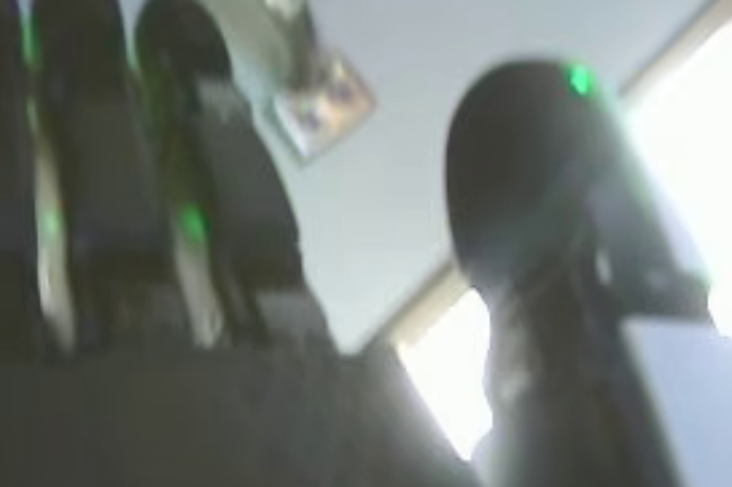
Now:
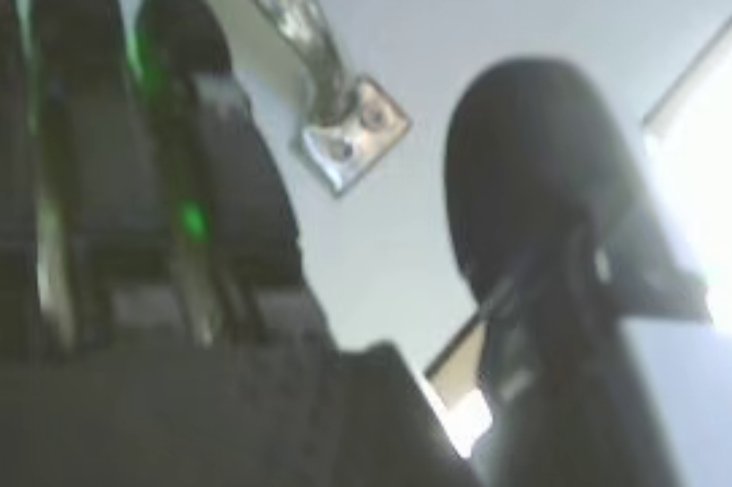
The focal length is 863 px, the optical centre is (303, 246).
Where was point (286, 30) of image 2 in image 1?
[268, 1]
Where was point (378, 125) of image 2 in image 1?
[346, 102]
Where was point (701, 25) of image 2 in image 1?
[643, 42]
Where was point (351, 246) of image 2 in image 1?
[312, 213]
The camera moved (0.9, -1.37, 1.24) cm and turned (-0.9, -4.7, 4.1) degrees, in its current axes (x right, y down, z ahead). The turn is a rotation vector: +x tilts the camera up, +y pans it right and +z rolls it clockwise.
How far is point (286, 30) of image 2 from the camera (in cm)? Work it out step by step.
In image 1: (268, 1)
Lens distortion: small
With the camera's turn undone = (268, 1) rotated by (0.9, 4.7, -4.1) degrees = (321, -13)
Shift in y = -13 - 30 = -43 px
Pixels from centre = -13 - 246 = -259 px
Depth = (focal length × move down - pixels from centre × move ahead) / shift = (863 × (-1.37) - (-259) × 1.24) / (-43) = (-1182.31 - (-321.16)) / (-43) = -861.15 / (-43) = 20.0 cm
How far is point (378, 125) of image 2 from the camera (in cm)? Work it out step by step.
In image 1: (346, 102)
Lens distortion: small
With the camera's turn undone = (346, 102) rotated by (0.9, 4.7, -4.1) degrees = (407, 82)
Shift in y = 82 - 125 = -43 px
Pixels from centre = 82 - 246 = -164 px
Depth = (focal length × move down - pixels from centre × move ahead) / shift = (863 × (-1.37) - (-164) × 1.24) / (-43) = (-1182.31 - (-203.36)) / (-43) = -978.95 / (-43) = 22.8 cm
